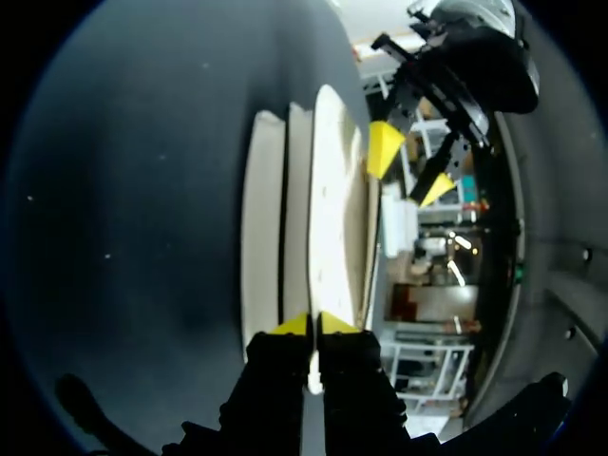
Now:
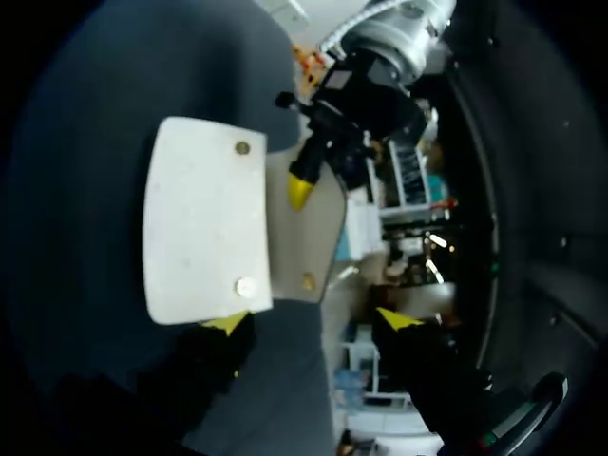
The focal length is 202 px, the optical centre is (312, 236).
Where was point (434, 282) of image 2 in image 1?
[456, 284]
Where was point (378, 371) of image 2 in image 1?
[396, 371]
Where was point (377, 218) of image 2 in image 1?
[415, 214]
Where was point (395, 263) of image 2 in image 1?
[418, 262]
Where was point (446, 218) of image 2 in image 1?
[472, 221]
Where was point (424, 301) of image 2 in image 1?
[445, 303]
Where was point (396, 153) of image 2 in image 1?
[431, 150]
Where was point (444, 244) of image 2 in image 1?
[468, 246]
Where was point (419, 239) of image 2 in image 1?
[442, 239]
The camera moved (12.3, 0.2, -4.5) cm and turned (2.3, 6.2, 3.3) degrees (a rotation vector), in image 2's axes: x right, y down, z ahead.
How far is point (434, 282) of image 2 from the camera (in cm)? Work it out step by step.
In image 1: (456, 284)
Lens distortion: too large to triangulate
Depth ≈ 404.0 cm
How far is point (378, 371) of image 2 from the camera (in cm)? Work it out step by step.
In image 1: (396, 371)
Lens distortion: too large to triangulate
Depth ≈ 289.4 cm
